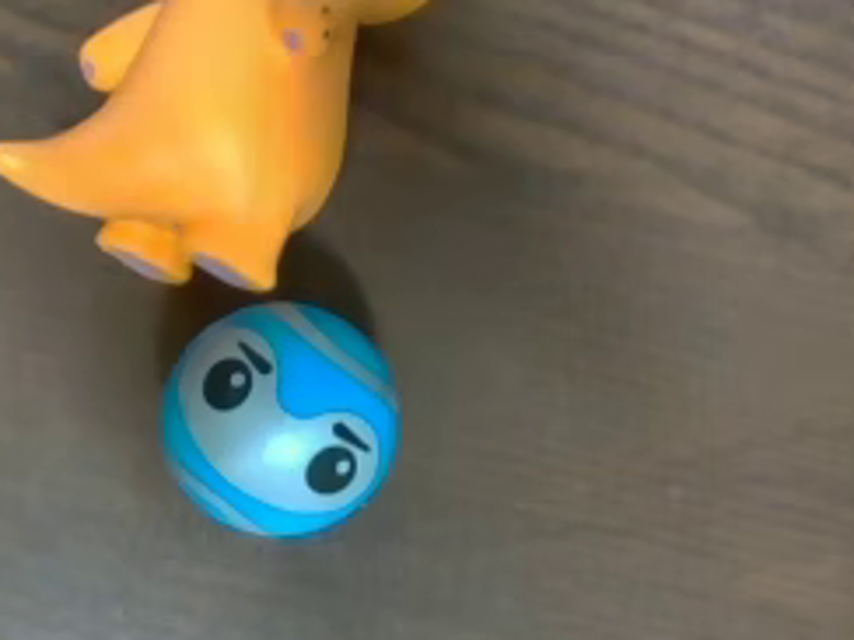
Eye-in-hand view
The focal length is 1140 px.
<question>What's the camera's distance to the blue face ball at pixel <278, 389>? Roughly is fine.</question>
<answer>I'd estimate 26 cm.</answer>
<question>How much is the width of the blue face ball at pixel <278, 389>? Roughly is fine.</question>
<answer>That'd be about 5 cm.</answer>
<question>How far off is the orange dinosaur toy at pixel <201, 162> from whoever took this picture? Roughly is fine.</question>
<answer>Depth: 27 cm.</answer>
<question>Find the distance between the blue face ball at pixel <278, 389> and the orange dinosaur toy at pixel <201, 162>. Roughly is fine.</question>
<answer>Best guess: 6 cm.</answer>
